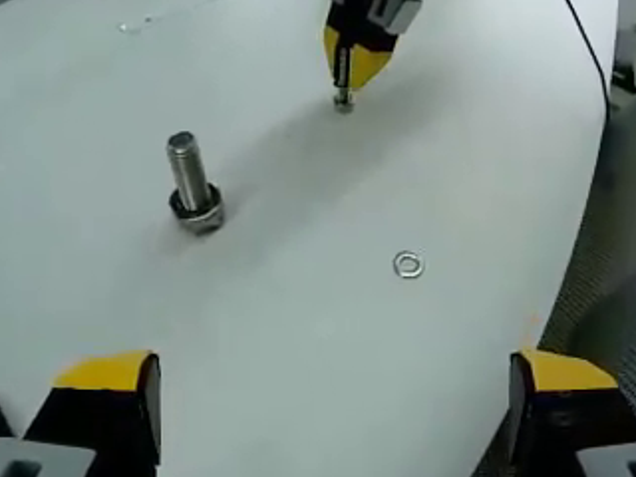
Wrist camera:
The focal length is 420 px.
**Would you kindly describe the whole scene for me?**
A metal bolt stands on its head on a pale tabletop, with a small metal ring lying to its right. At the top, a black and yellow gripper reaches down to a small metal piece. Two more black and yellow gripper fingers show at the lower left and right edges.

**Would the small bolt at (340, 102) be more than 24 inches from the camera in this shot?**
no

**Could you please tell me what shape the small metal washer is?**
A flat ring

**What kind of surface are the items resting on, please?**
A plain, pale tabletop

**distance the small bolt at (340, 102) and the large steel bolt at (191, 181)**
about 6.8 inches

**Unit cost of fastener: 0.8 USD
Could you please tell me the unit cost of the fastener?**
The fastener has a unit cost of 0.8 USD.

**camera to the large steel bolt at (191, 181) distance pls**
about 9.7 inches

